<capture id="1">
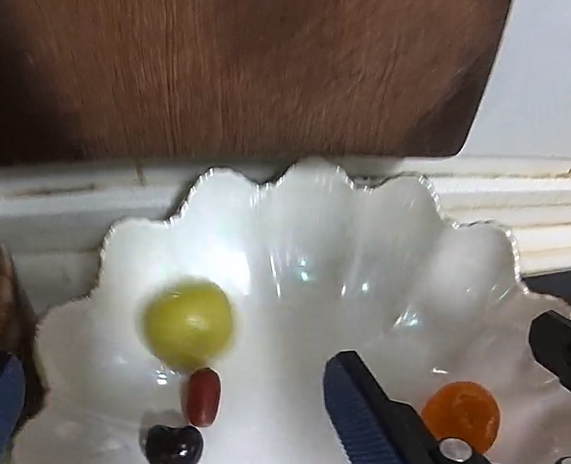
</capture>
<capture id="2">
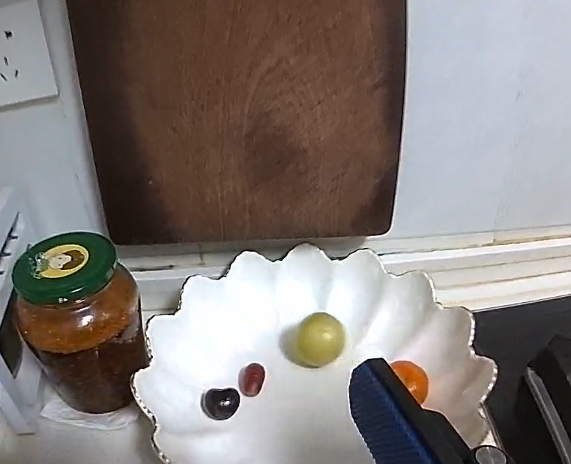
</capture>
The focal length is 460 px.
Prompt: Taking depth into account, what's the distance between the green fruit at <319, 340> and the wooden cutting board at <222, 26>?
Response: 272 millimetres

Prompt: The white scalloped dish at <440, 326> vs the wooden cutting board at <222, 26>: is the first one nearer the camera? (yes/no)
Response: No

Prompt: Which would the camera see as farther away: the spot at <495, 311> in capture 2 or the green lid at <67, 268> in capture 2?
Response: The spot at <495, 311> in capture 2

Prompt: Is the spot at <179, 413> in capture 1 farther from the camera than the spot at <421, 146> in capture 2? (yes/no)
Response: No

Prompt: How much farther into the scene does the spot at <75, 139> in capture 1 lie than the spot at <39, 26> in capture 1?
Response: 49 millimetres

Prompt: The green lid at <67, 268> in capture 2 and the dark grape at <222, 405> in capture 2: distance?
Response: 164 millimetres

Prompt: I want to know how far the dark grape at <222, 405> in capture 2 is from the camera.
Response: 352 millimetres

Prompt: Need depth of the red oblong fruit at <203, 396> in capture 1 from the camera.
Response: 223 millimetres

